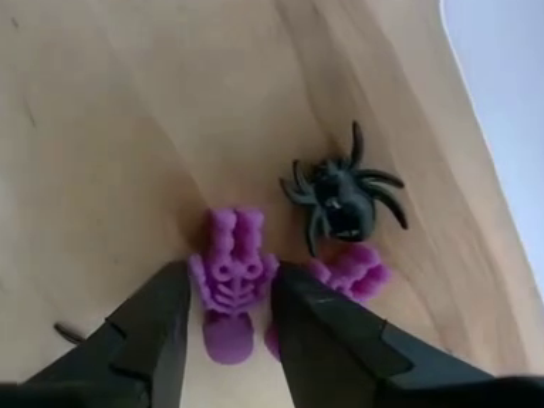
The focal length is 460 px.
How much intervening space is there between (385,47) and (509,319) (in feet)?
0.285

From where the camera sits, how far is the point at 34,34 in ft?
0.271

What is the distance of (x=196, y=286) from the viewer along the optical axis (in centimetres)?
10.3

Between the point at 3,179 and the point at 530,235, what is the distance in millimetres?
134

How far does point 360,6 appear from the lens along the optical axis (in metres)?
0.106

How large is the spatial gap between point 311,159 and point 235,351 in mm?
48

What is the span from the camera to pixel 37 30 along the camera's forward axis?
0.272 feet

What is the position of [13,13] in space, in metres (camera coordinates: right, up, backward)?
(-0.049, 0.036, -0.081)

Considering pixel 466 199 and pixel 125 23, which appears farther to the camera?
pixel 466 199

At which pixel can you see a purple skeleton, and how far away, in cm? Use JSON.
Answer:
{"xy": [232, 283], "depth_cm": 10.2}

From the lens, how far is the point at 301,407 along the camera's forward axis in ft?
0.293

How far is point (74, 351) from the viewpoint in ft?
0.199

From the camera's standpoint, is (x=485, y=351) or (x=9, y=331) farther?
(x=485, y=351)

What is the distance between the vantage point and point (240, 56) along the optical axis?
0.323 ft

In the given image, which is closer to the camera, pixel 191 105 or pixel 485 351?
pixel 191 105

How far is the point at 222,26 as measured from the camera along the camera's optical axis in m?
0.096

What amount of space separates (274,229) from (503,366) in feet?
0.287

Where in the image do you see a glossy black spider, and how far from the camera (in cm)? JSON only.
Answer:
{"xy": [341, 201], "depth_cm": 11.1}

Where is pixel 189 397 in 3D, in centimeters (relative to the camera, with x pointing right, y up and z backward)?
(-2.1, -4.9, -11.3)
